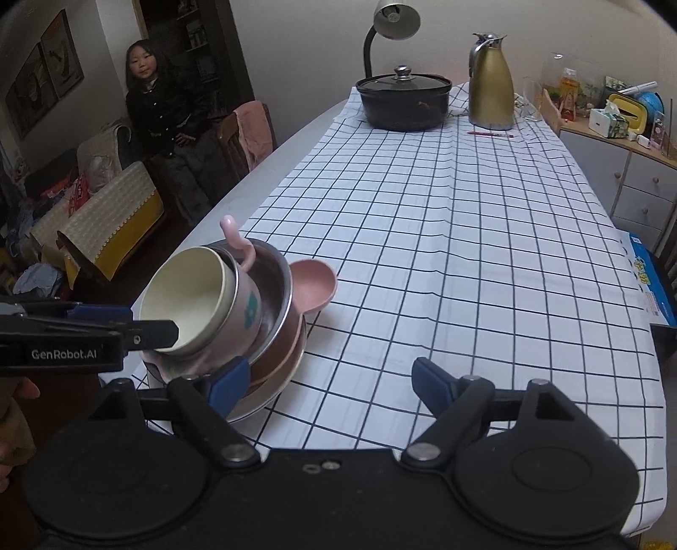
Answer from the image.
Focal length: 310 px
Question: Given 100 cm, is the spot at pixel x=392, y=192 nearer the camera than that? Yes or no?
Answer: yes

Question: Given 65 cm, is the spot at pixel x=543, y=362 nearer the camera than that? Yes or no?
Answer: yes

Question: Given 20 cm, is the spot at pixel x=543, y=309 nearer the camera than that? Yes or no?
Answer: no

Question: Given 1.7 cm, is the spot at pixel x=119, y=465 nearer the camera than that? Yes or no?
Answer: no

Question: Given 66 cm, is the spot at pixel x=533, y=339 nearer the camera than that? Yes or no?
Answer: yes

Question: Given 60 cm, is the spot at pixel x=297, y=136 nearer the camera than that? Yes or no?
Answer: no

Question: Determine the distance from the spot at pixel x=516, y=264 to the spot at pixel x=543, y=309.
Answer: 8.2 cm

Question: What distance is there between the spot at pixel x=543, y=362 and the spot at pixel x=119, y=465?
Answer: 36.3 cm

